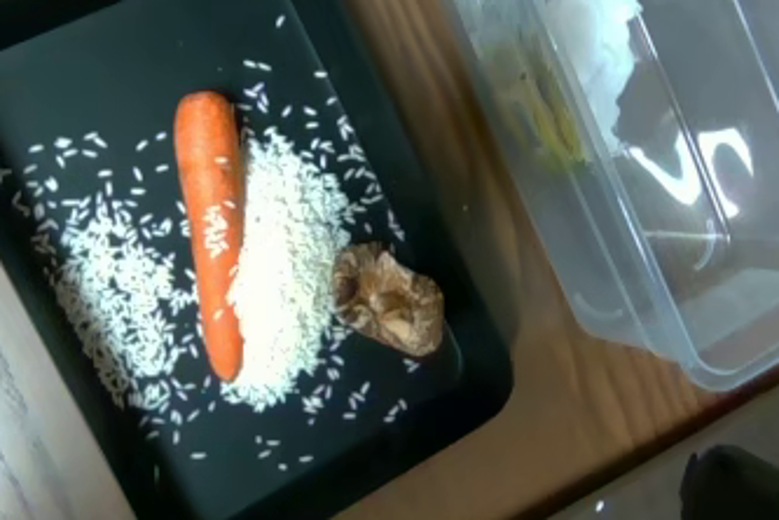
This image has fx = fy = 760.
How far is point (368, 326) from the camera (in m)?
0.38
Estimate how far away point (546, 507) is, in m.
0.42
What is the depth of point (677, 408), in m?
0.44
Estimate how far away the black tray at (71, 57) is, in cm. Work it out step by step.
True span ≈ 19.7 cm
Opposite edges: (36, 323), (400, 131)
Apparent span = sqrt((400 - 36)^2 + (323 - 131)^2) = 412 px
Distance = focal length * true span / apparent span = 760 * 19.7 / 412 = 36.3 cm
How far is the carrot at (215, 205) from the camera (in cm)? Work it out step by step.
True span ≈ 13.2 cm
Opposite edges: (199, 92), (238, 368)
Apparent span = sqrt((238 - 199)^2 + (368 - 92)^2) = 279 px
Distance = focal length * true span / apparent span = 760 * 13.2 / 279 = 36.0 cm
